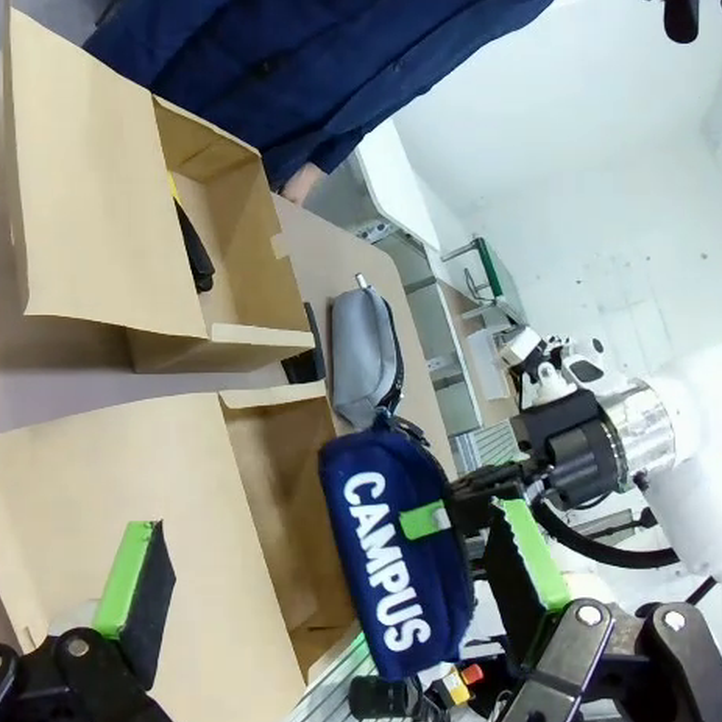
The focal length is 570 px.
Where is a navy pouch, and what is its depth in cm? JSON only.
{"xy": [410, 585], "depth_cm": 42.2}
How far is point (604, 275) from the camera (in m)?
2.947
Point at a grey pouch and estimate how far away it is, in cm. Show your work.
Location: (368, 370)
Endpoints: (333, 352), (400, 350)
Size in the image = sqrt((400 - 333)**2 + (352 - 350)**2) = 67 px
Real size ~ 9.6 cm
Depth = focal length * real size / size in the image = 570 * 9.6 / 67 = 81.7 cm
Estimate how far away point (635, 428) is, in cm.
38.6
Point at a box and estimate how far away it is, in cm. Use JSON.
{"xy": [94, 145], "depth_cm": 35.2}
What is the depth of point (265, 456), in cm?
60.0
